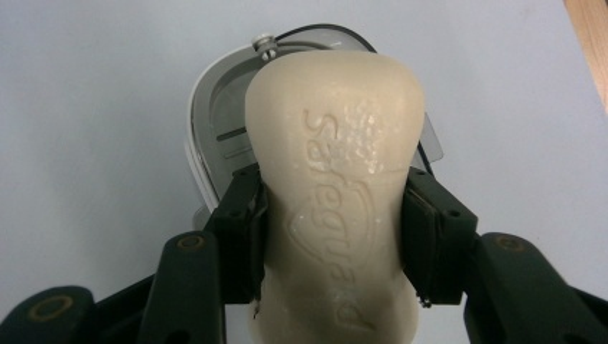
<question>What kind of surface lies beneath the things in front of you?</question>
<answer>A plain, pale surface</answer>
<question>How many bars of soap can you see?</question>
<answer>Just one</answer>
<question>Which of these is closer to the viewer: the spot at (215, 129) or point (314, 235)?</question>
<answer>Point (314, 235).</answer>
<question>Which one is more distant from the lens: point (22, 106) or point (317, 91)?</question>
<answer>Point (22, 106).</answer>
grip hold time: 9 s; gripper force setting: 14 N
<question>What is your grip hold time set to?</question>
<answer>My grip hold time is set to 9 s.</answer>
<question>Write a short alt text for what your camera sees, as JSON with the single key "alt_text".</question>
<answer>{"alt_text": "A cream-coloured bar of soap held between two black gripper fingers above a grey and clear container on a pale surface."}</answer>
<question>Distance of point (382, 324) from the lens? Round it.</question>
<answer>0.08 m.</answer>
